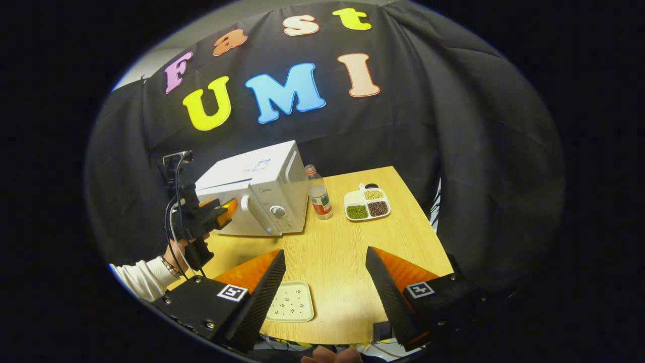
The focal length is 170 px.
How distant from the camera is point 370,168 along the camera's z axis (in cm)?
85.6

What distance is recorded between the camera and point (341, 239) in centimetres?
45.8

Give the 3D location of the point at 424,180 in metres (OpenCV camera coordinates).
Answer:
(0.611, -0.029, 0.847)

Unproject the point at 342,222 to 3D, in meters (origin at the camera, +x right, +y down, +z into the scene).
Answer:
(0.064, 0.139, 0.519)

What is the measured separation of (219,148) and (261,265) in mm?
904

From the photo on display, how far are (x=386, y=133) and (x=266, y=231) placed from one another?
73.8 centimetres

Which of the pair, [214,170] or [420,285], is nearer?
[420,285]

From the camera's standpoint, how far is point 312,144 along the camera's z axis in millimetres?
818

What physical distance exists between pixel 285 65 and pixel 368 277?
0.980 m

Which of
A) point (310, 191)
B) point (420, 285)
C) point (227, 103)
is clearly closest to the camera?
point (420, 285)

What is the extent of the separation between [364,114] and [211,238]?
3.185ft

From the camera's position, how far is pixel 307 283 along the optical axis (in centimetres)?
34.9

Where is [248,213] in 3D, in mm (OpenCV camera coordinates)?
(-203, 86, 398)

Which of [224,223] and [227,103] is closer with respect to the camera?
[224,223]

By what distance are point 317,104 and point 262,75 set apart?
13.34 inches

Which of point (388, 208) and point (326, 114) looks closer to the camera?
point (388, 208)

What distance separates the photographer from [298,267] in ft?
1.307

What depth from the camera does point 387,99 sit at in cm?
63.9

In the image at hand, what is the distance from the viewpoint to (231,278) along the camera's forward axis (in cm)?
8.3

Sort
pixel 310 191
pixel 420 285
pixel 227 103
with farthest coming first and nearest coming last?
pixel 227 103, pixel 310 191, pixel 420 285

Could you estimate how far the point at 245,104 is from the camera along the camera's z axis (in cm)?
65.3

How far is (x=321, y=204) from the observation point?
1.641ft

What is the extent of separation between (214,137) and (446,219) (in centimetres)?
139.9
